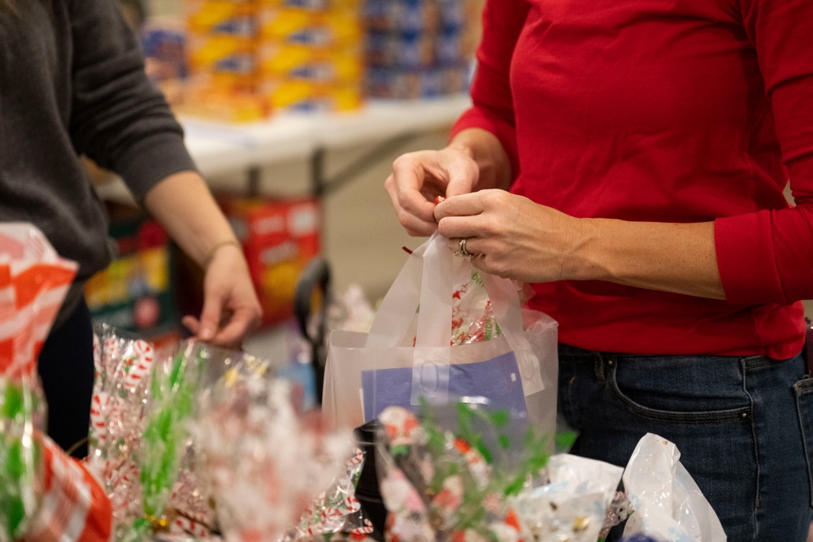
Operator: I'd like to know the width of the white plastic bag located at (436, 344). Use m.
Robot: 0.22 meters
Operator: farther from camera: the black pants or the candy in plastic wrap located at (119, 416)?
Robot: the black pants
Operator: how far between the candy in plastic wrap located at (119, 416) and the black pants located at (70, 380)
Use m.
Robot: 0.31 meters
